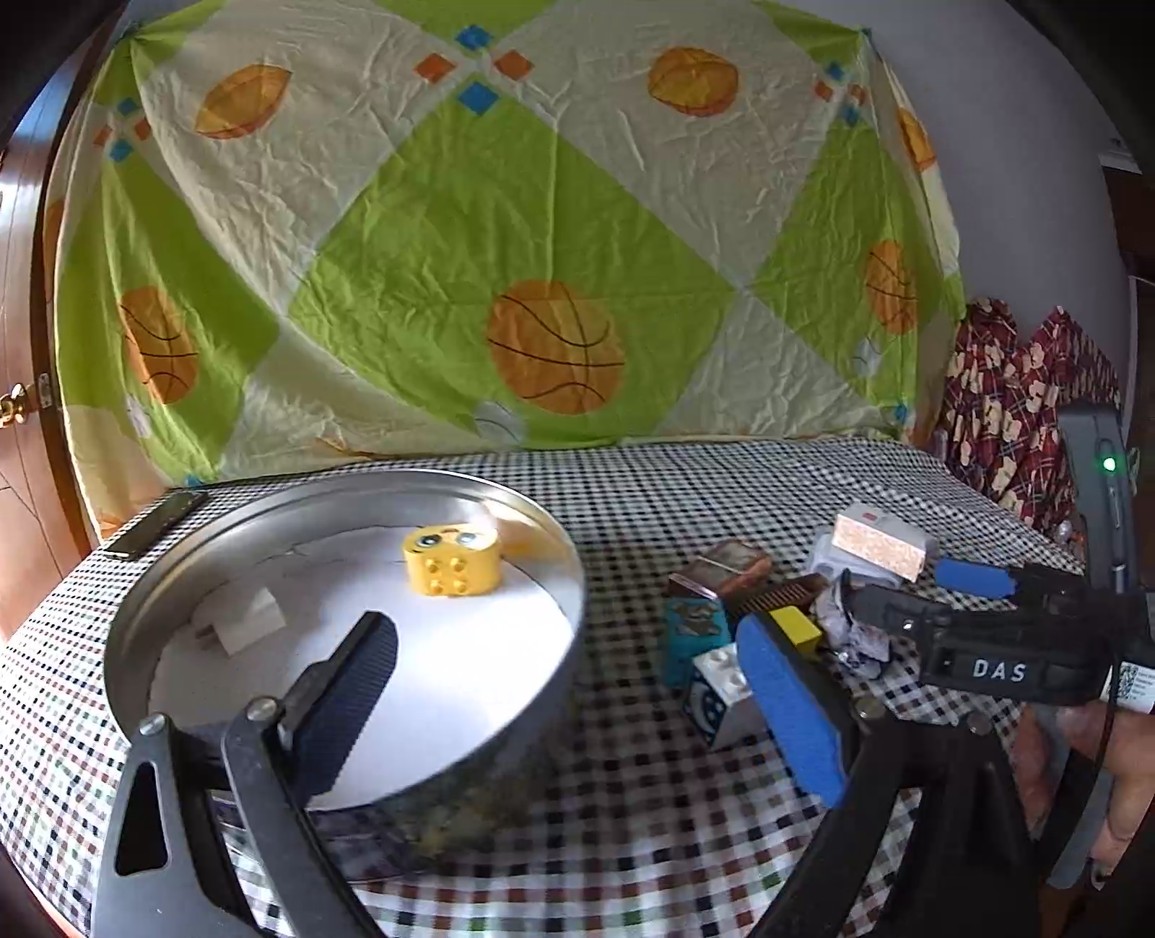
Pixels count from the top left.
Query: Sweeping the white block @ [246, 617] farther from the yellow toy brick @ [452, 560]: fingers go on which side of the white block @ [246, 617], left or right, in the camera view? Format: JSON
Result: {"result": "right"}
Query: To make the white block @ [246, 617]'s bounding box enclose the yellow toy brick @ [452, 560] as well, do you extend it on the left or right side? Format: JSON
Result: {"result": "right"}
